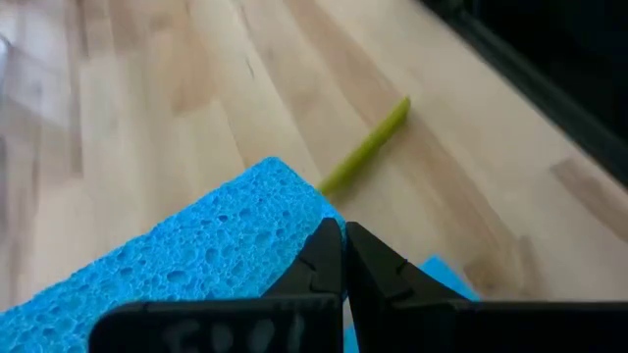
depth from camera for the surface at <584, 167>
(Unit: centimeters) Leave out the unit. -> 18
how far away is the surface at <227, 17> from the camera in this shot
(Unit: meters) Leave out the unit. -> 0.32
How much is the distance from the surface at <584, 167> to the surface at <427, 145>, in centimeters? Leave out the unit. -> 9
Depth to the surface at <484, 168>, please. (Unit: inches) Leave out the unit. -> 8
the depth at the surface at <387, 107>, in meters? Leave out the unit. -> 0.23
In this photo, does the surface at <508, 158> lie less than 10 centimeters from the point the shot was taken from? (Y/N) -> N.
